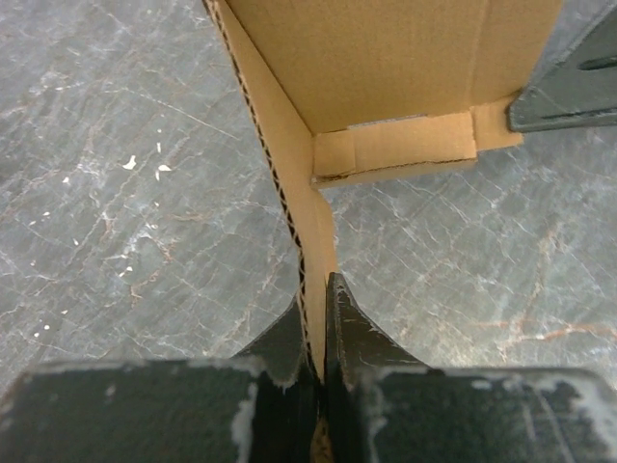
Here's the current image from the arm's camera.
Looking through the camera, point (414, 94) is about 7.2 inches away.
The distance between the lens and point (95, 303) is 10.6 inches.
Point (583, 108) lies at a distance from point (457, 222) of about 4.1 inches.
The image puts point (583, 108) at a depth of 6.8 inches.
The estimated distance from point (563, 144) to point (419, 184) is 4.0 inches.
The camera's distance to point (419, 184) comes out to 10.7 inches.
